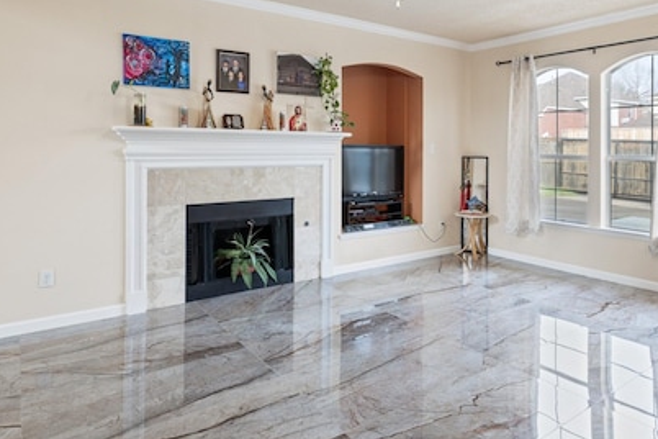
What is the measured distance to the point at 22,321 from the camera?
404cm

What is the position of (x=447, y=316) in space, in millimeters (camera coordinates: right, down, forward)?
(973, 783, 4098)

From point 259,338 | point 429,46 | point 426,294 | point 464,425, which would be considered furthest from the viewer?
point 429,46

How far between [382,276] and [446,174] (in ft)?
5.72

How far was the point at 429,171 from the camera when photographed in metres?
6.20

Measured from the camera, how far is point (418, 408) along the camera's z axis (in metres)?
2.73

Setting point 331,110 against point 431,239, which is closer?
point 331,110

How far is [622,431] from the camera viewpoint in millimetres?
2395

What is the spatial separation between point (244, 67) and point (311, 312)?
2310 millimetres

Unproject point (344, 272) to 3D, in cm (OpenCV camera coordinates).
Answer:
(19, 56, 555)

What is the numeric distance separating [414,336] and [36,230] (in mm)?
2886

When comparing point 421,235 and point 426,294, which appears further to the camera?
point 421,235

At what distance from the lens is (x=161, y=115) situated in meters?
4.42

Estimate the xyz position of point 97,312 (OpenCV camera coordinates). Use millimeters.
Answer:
(-1790, 707, 4301)

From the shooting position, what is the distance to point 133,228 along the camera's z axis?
4384 millimetres

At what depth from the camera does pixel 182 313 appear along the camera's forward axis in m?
4.41

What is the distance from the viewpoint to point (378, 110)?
21.8 feet

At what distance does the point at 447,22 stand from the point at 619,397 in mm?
3976

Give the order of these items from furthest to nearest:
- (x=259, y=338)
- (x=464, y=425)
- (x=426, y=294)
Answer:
(x=426, y=294) > (x=259, y=338) > (x=464, y=425)

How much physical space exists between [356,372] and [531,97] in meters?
3.83

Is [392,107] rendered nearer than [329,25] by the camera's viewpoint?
No

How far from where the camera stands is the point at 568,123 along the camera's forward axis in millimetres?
5286

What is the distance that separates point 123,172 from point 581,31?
183 inches
